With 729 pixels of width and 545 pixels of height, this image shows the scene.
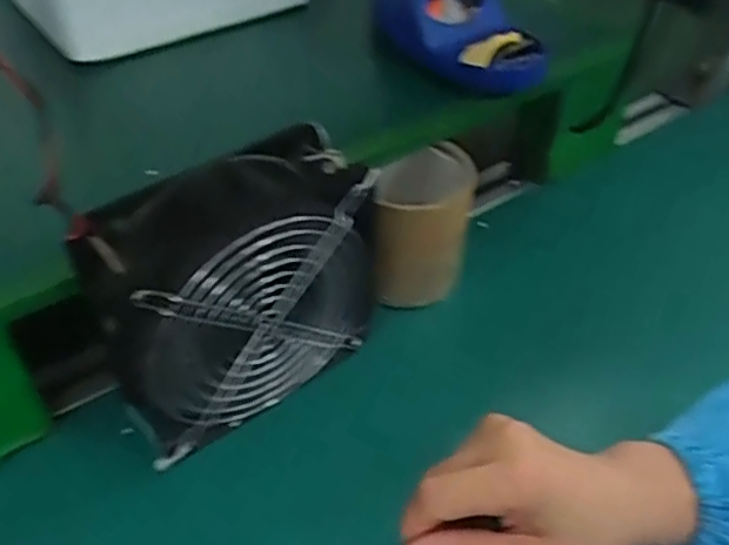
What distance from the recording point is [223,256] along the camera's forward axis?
0.355 meters

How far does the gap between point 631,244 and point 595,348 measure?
112mm

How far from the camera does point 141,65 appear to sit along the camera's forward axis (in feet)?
1.782

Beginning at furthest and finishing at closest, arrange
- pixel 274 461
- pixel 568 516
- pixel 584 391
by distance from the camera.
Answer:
1. pixel 584 391
2. pixel 274 461
3. pixel 568 516

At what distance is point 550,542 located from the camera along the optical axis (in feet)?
1.031

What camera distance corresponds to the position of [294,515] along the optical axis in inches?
16.52

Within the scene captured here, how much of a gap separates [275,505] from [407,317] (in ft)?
0.498

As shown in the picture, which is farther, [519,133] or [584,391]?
[584,391]

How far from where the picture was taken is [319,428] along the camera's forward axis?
43.4 centimetres

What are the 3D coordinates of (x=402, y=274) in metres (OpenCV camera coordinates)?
(0.026, 0.001, 0.467)

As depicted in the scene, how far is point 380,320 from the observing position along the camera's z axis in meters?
0.468

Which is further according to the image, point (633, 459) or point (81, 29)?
point (81, 29)

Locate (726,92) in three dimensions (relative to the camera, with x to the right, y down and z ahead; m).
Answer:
(0.339, -0.169, 0.655)

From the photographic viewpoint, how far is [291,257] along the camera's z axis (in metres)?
0.362

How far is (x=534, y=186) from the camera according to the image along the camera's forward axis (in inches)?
22.98

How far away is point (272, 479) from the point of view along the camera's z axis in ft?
1.379

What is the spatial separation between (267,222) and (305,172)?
0.044 m

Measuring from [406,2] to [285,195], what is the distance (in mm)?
224

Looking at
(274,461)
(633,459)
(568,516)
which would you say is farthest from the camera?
(274,461)

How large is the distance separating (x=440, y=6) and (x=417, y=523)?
38.5 centimetres

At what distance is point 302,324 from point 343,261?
0.140 ft

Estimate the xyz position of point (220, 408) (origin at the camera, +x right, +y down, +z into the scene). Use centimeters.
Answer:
(-8.0, 7.6, 39.1)

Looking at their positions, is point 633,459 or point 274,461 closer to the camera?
point 633,459
